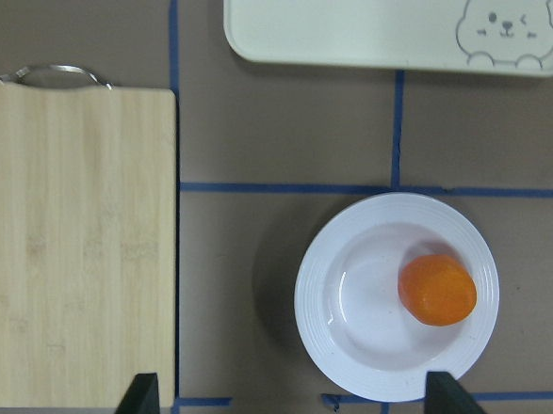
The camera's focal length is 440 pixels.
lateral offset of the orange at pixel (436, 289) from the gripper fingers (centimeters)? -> That's 16.6 cm right.
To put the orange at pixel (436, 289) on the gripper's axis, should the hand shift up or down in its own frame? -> Move down.
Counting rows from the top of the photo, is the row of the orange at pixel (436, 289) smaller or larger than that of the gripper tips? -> The row number is smaller for the orange at pixel (436, 289).
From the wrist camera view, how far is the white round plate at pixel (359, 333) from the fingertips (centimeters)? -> roughly 35.0 cm
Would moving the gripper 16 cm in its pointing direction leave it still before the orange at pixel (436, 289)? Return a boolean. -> true
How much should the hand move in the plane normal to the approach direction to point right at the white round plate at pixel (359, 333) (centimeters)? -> Shift 10.5 cm right and 9.6 cm down.
